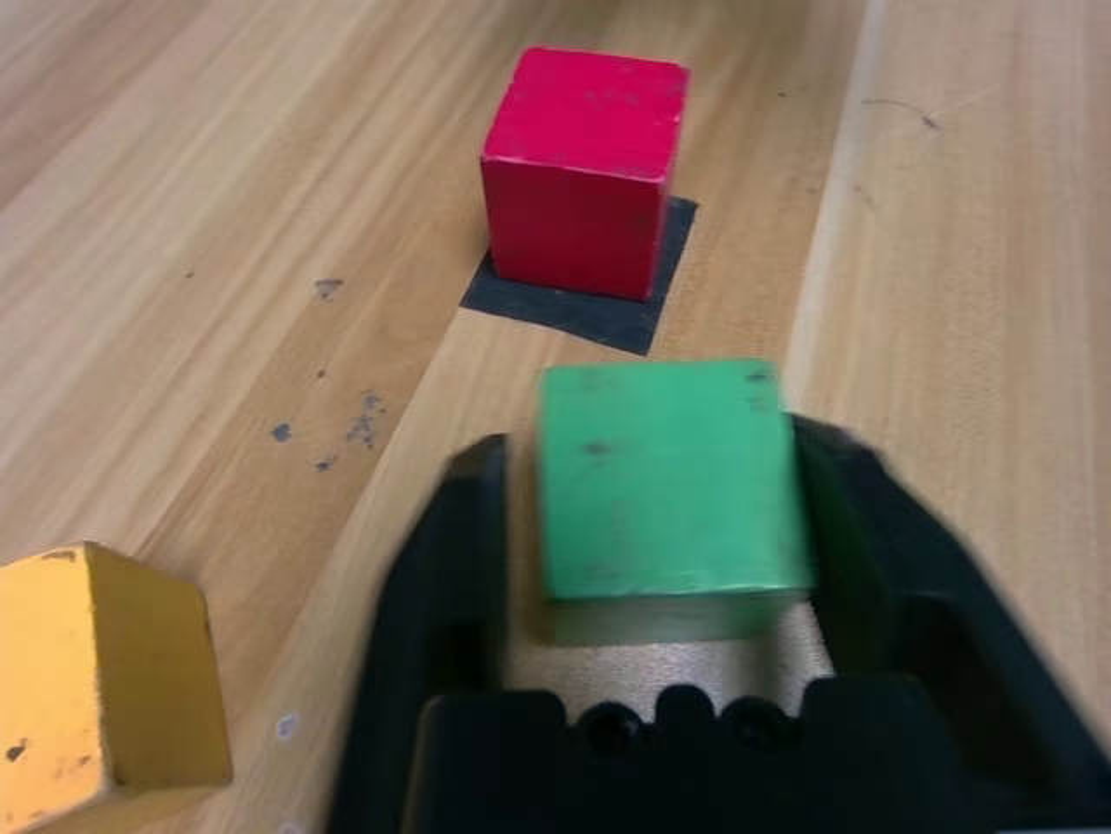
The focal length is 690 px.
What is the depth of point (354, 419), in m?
0.161
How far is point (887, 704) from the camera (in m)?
0.061
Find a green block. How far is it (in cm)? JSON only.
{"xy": [669, 487], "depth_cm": 11.3}
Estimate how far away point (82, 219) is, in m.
0.191
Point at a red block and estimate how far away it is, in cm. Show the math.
Position in the image: (584, 134)
Edge pixels: (557, 285), (595, 54)
Size in the image = √((595 - 557)² + (285 - 54)²) = 234 px
Real size ≈ 5.5 cm
Distance = focal length · real size / size in the image = 690 · 5.5 / 234 = 16.2 cm
